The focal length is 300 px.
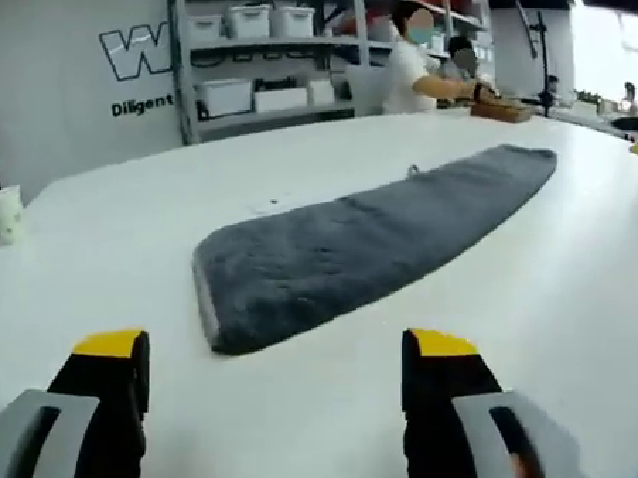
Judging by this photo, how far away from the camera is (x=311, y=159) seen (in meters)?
0.592

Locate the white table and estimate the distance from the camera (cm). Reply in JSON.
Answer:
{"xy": [96, 260], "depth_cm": 27.2}

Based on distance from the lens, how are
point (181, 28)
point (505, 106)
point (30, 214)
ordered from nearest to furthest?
point (30, 214) → point (505, 106) → point (181, 28)

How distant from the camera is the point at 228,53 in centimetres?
215.0

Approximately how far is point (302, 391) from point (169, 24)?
270.7 cm

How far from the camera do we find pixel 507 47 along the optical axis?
416.3 cm

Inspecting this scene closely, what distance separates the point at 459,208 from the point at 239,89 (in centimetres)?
214.5

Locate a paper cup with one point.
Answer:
(0, 212)

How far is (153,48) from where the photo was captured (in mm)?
1786

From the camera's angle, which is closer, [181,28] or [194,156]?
[194,156]

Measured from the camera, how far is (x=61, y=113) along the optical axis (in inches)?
60.11

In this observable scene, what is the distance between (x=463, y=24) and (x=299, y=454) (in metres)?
4.775

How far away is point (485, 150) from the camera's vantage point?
1.936ft

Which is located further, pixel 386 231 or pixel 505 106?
pixel 505 106

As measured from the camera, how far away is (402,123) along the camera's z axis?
968mm

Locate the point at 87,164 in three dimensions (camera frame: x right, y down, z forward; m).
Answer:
(-1.864, -0.560, 1.840)

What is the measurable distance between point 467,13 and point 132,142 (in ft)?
16.480

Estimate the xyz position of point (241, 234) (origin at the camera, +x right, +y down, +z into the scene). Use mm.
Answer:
(-78, -4, 295)

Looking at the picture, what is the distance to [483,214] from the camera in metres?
0.319

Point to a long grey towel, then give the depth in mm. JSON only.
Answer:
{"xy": [352, 242], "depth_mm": 282}
